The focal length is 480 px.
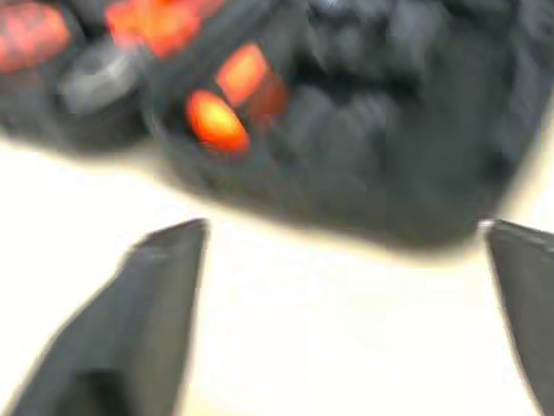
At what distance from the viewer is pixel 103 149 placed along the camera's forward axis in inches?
8.22

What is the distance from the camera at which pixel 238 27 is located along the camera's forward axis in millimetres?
221

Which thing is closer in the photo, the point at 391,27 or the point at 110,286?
the point at 110,286

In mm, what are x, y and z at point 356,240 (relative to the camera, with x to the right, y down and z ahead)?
(27, 11, 160)

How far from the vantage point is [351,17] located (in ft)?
0.74

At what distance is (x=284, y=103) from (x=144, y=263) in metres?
0.14

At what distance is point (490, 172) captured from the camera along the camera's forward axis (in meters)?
0.15

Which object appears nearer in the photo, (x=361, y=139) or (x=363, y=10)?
(x=361, y=139)

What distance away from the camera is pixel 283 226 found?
0.17m

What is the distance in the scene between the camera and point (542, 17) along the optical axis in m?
0.19

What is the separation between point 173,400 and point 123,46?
19.5 centimetres

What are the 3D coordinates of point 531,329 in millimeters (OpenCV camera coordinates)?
(44, 21, 80)

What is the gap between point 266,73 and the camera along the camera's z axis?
20.4 centimetres

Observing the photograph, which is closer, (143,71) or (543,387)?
(543,387)

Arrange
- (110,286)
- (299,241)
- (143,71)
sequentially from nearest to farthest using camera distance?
(110,286) → (299,241) → (143,71)

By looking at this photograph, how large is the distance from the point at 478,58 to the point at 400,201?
9.9cm

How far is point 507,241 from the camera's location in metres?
0.09

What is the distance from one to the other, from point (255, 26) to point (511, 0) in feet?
0.40

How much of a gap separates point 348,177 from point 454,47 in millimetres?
100

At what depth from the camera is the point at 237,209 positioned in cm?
17.9

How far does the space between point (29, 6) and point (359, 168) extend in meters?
0.21

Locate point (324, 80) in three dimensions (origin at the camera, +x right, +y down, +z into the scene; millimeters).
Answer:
(22, -57, 214)

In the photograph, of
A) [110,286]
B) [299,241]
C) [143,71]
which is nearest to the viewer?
[110,286]
